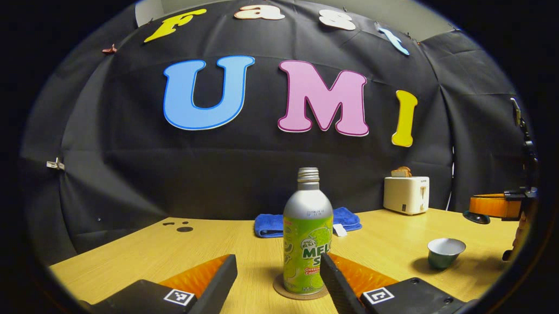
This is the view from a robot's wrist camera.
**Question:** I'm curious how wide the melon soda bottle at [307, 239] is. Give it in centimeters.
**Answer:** It's about 5 centimeters across.

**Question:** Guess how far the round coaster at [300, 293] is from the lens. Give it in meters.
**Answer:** 0.16 meters.

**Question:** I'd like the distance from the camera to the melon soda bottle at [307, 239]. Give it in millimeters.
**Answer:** Around 159 millimeters.

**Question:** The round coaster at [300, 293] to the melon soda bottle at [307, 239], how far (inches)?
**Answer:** Looks like 4 inches.

